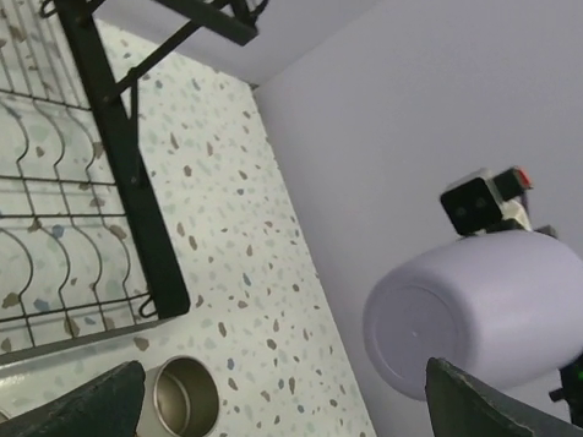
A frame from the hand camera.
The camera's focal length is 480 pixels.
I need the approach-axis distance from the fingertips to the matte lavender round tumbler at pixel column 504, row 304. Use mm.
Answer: approximately 33 millimeters
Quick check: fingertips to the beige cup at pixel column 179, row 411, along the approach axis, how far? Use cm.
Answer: approximately 14.3 centimeters
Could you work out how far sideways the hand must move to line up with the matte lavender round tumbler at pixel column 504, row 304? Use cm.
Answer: 8.1 centimeters to the right
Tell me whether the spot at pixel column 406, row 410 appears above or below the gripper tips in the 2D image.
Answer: below
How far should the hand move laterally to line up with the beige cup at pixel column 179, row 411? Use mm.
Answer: 122 millimeters to the left
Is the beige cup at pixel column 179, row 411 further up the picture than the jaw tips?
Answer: no
